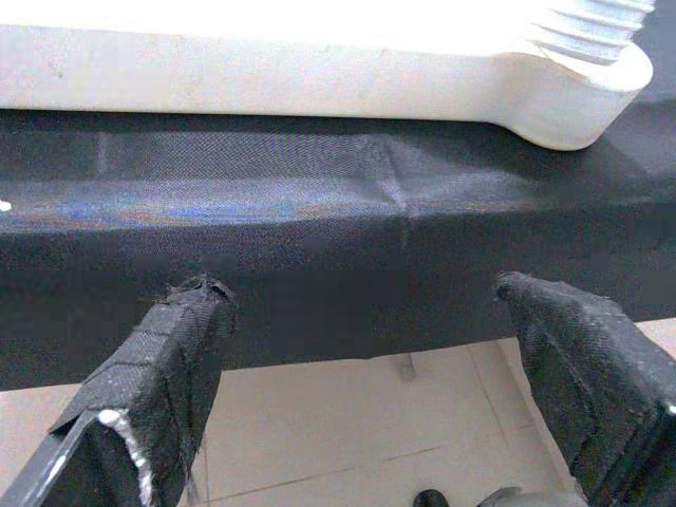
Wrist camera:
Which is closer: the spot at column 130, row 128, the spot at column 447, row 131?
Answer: The spot at column 130, row 128.
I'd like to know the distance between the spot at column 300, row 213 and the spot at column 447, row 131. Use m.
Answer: 0.090 m.
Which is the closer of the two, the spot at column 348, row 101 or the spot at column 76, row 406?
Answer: The spot at column 76, row 406.
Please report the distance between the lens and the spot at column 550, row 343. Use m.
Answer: 0.085 m.
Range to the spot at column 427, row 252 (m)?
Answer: 0.185 m.
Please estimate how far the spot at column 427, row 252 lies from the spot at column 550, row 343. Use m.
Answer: 0.102 m.
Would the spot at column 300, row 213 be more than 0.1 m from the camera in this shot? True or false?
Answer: True.
